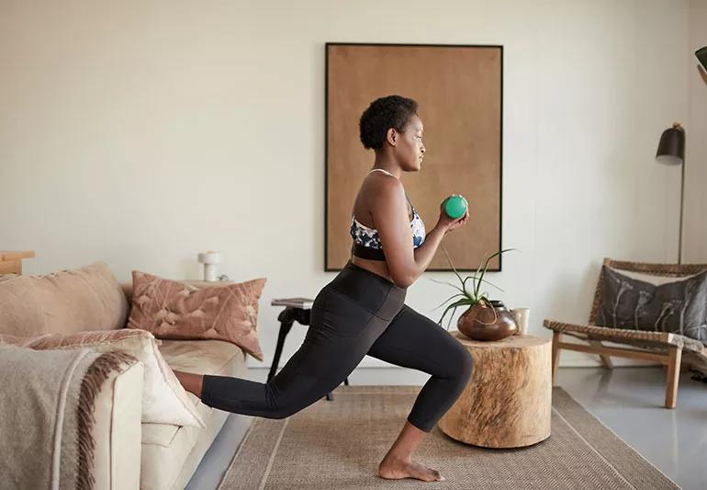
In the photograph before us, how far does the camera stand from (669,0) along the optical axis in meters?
4.66

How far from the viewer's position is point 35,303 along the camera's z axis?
2764mm

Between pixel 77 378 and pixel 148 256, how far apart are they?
3.14 meters

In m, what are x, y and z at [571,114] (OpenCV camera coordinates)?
(1.54, -0.92, 4.67)

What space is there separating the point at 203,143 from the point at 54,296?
73.8 inches

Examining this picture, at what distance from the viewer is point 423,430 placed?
8.11ft

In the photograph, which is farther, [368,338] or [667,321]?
[667,321]

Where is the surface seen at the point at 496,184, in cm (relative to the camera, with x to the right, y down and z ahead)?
(100, -42, 461)

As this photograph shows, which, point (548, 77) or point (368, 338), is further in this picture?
point (548, 77)

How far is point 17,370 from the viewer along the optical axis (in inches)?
60.1

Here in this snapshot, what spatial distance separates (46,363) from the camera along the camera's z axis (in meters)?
1.55

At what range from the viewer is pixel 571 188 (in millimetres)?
4676

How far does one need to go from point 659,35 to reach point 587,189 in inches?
47.3

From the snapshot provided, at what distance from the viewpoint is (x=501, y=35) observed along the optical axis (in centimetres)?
462

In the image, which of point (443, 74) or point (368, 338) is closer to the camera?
point (368, 338)

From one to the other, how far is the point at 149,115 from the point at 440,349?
3.05m

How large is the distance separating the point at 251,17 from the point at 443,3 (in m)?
1.33

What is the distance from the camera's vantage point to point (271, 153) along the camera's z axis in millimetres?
4574

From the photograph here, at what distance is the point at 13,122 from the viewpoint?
4.51m

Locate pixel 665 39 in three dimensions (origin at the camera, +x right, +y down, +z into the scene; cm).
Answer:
(220, -145, 468)

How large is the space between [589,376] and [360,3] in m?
2.96
